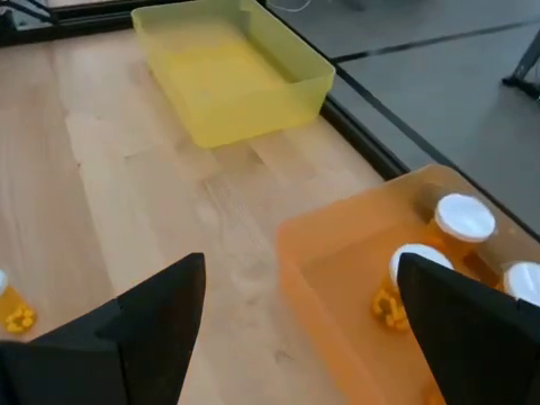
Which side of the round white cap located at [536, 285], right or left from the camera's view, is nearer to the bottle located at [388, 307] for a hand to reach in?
left
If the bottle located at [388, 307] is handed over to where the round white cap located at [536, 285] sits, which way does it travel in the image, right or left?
right
